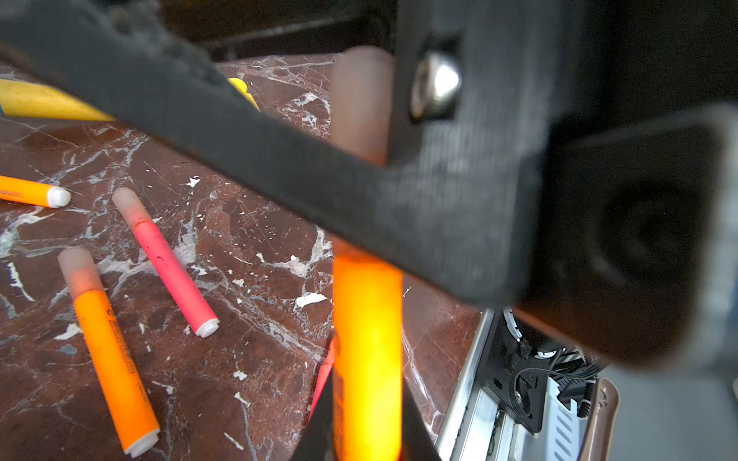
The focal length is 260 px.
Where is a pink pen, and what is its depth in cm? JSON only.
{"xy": [190, 301], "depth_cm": 18.8}
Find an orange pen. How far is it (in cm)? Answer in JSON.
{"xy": [134, 420], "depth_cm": 14.6}
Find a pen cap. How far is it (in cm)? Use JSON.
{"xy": [83, 281], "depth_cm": 17.1}
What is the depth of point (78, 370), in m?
0.16
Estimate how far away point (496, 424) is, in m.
0.25
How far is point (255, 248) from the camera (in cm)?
24.3
